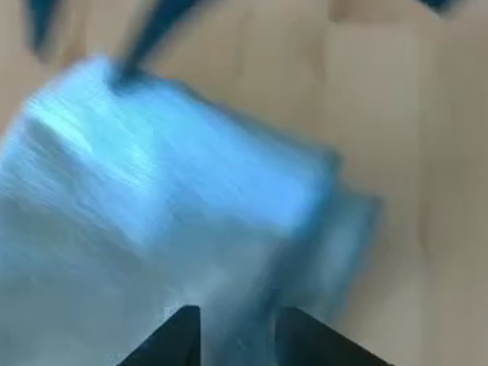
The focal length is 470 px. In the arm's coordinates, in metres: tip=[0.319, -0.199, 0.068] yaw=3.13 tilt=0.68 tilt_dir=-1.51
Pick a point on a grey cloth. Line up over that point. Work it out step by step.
Grey cloth: at (146, 208)
Going straight down, the gripper lands at: (240, 358)
Offset right in the picture ≈ -0.038 m
Offset up in the picture ≈ 0.061 m
Picture right, in the arm's axes = (cos(yaw), sin(yaw)) = (cos(3.13), sin(3.13)) = (-1.000, 0.012)
Picture up, in the arm's axes = (-sin(yaw), cos(yaw)) = (-0.012, -1.000)
Move = offset right × picture right + offset up × picture up = -0.038 × (-1.000, 0.012) + 0.061 × (-0.012, -1.000) = (0.037, -0.061) m
New position = tip + move = (0.319, -0.199) + (0.037, -0.061) = (0.356, -0.260) m
Distance to move = √(0.037² + (-0.061)²) = 0.071 m
Lined up before the move (within 0.02 m)? 0.071 ≥ 0.02, so no
